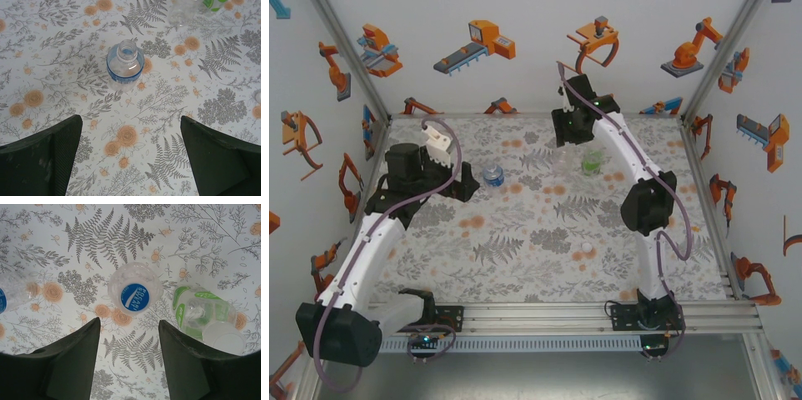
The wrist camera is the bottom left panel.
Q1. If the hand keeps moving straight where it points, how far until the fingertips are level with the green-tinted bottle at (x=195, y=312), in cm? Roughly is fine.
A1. 3 centimetres from the fingertips.

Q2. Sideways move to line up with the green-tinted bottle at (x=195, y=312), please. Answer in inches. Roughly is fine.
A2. 3 inches right, roughly.

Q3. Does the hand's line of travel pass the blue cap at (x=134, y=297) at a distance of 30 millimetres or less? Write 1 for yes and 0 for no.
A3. 1

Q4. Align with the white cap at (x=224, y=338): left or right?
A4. The white cap at (x=224, y=338)? right.

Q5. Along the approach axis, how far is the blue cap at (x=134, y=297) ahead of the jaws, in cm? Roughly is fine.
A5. About 2 centimetres, forward only.

